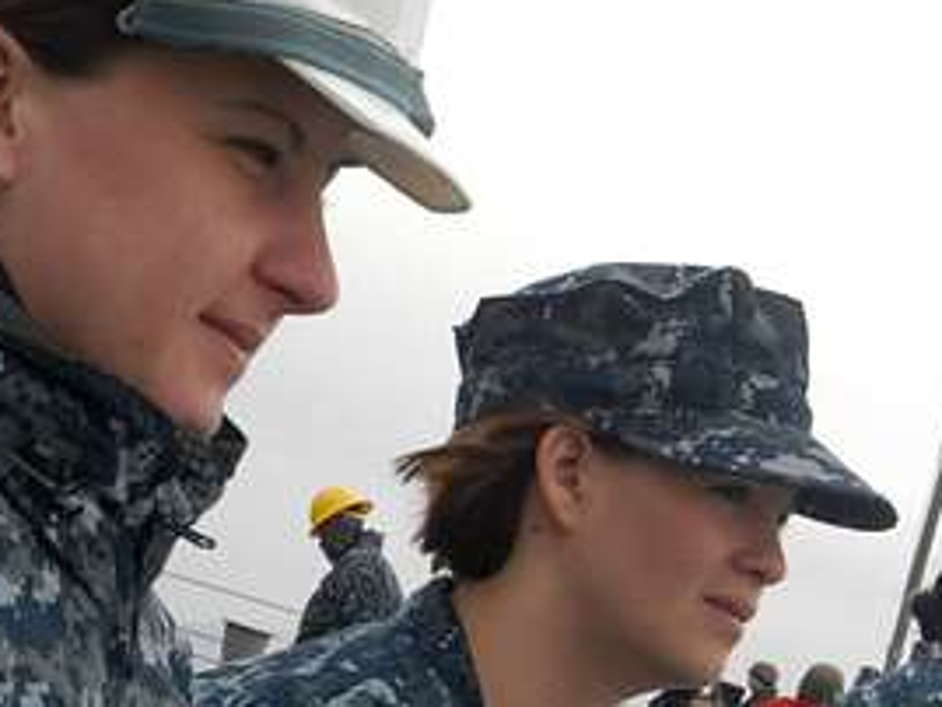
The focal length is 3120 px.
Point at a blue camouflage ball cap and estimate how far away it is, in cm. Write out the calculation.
Pixel: (667, 376)
Edges: (474, 309), (891, 505)
Size in pixels = sqrt((891 - 474)^2 + (505 - 309)^2) = 461 px
True size: about 26.1 cm
Depth = focal length * true size / size in pixels = 3120 * 26.1 / 461 = 176.6 cm
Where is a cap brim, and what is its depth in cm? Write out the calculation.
Pixel: (765, 463)
Edges: (593, 421), (898, 516)
Size in pixels = sqrt((898 - 593)^2 + (516 - 421)^2) = 319 px
True size: about 17.6 cm
Depth = focal length * true size / size in pixels = 3120 * 17.6 / 319 = 172.1 cm
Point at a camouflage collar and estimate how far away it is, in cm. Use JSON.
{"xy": [5, 365], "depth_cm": 116.7}
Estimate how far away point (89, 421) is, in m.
1.189
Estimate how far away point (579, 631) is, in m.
1.702
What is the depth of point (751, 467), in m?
1.697
